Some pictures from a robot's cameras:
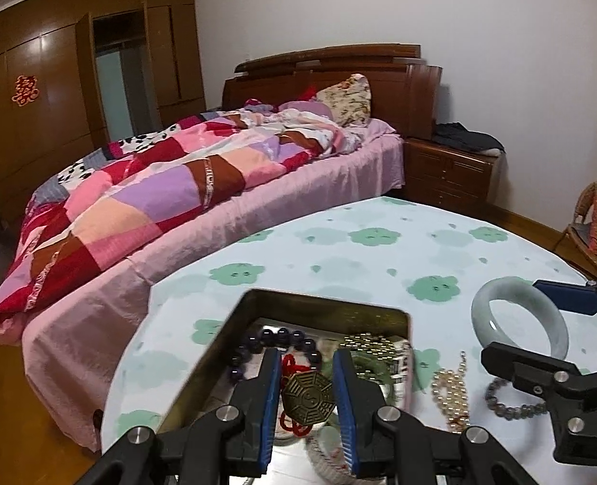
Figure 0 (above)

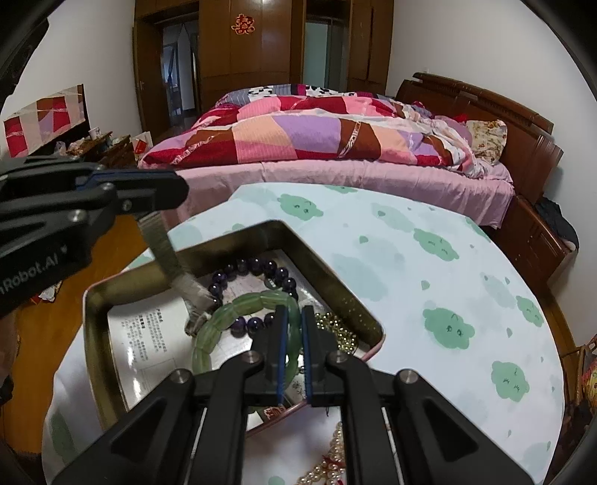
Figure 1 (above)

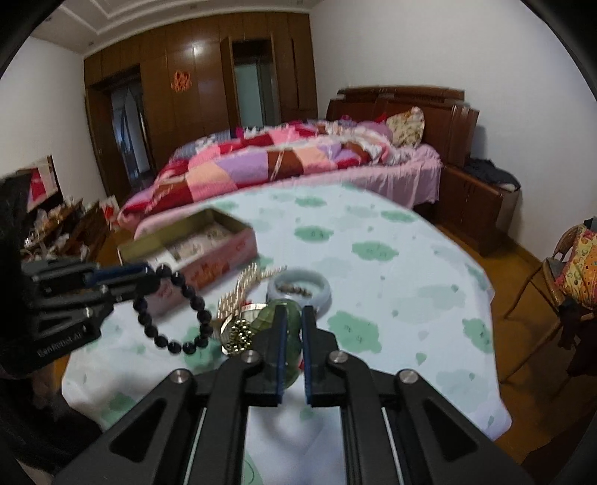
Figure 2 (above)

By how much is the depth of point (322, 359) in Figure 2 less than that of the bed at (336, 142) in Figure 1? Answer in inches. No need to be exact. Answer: 27 inches.
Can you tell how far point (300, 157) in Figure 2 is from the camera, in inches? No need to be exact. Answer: 44 inches.
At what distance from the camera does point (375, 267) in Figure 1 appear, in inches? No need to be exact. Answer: 9 inches.
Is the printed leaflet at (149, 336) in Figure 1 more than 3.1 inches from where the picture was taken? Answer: Yes.
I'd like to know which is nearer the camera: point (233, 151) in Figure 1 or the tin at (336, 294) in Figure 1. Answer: The tin at (336, 294) in Figure 1.
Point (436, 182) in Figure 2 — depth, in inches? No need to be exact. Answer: 52 inches.
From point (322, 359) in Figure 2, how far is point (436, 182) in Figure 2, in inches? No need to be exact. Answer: 66 inches.
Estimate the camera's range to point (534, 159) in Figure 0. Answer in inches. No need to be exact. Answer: 52 inches.
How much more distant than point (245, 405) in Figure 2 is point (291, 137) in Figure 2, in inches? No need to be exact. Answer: 50 inches.
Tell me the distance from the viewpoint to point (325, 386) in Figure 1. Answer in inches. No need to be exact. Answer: 3 inches.
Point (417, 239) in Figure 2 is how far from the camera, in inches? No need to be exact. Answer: 13 inches.
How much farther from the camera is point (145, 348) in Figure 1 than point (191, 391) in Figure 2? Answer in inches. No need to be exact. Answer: 4 inches.
